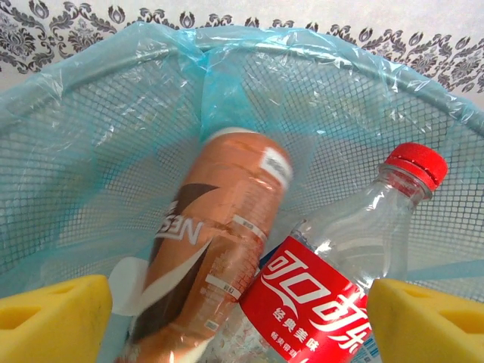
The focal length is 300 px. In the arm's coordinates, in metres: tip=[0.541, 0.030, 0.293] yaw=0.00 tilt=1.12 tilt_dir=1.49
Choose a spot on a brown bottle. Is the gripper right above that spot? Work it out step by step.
Brown bottle: pixel (215, 226)
Going straight down, the gripper lands at: (217, 332)
Error right in the image ≈ -0.007 m
Error up in the image ≈ 0.044 m
Image right, in the arm's axes = (cos(yaw), sin(yaw)) = (cos(0.00), sin(0.00)) = (1.000, 0.000)
Image up, in the arm's axes = (-sin(yaw), cos(yaw)) = (0.000, 1.000)
Move = error right × image right + error up × image up = -0.007 × (1.000, 0.000) + 0.044 × (0.000, 1.000) = (-0.007, 0.044) m
Goal = tip + move = (0.541, 0.030) + (-0.007, 0.044) = (0.534, 0.074) m
Length of the move = √((-0.007)² + 0.044²) = 0.045 m
Lined up (within 0.02 m)? 0.045 ≥ 0.02, so no
